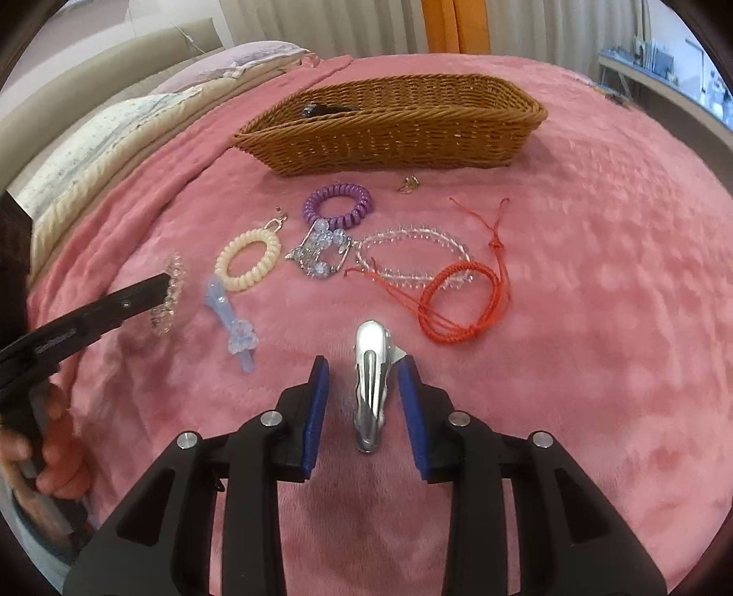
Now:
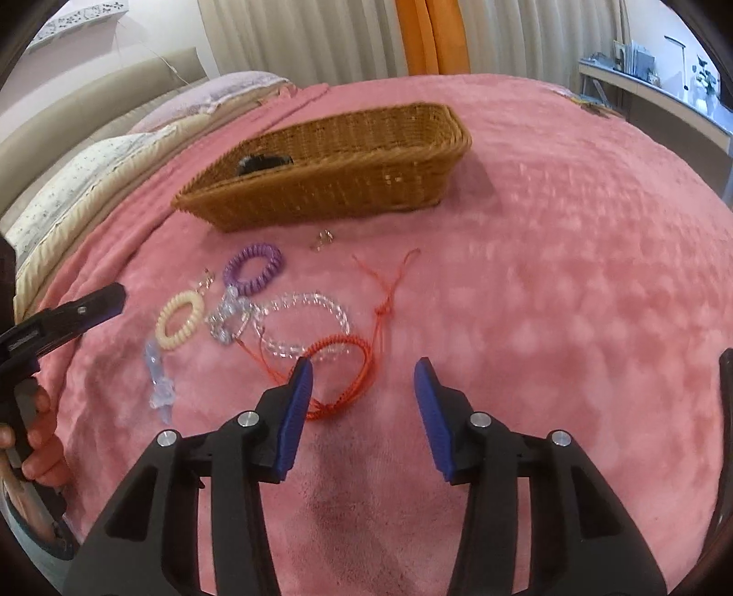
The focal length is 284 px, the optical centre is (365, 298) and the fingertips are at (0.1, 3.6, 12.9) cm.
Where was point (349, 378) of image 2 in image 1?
[481, 303]
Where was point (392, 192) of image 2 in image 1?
[476, 147]
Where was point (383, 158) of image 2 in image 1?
[476, 114]
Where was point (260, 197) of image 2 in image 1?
[337, 139]
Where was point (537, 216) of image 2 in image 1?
[594, 184]
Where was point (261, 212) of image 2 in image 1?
[333, 156]
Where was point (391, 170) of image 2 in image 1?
[481, 125]
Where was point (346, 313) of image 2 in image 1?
[461, 245]
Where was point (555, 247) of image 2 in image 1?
[613, 211]
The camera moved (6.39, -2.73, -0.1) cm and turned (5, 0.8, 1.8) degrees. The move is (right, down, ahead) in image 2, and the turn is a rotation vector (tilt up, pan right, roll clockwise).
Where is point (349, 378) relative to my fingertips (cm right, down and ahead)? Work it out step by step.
In image 1: (481, 303)
Lens distortion: small
With the camera's turn undone = (481, 303) rotated by (-5, -0.8, -1.8) degrees = (477, 324)
Disparity in x = 477 - 349 = 128 px
Pixels from centre = 477 - 365 = 112 px
Depth = (focal length · move right - pixels from centre · move ahead) / disparity = (284 · 6.39 - 112 · (-0.1)) / 128 = (1814.76 - (-11.2)) / 128 = 1825.96 / 128 = 14.3 cm
Right of the camera ≈ -0.9 cm
Down from the camera ≈ 4.2 cm
Offset = (right, down, depth) - fingertips = (-0.9, 4.2, 14.3) - (0.1, 3.6, 12.9) = (-1.0, 0.6, 1.4) cm
Between the fingers? maybe
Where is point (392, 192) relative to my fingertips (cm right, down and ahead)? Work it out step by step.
In image 1: (476, 147)
Lens distortion: too large to triangulate
Depth by eye ≈ 20.7 cm
Right of the camera ≈ 2.1 cm
Down from the camera ≈ -8.1 cm
Offset = (right, down, depth) - fingertips = (2.1, -8.1, 20.7) - (0.1, 3.6, 12.9) = (2.0, -11.7, 7.8) cm
Between the fingers? no
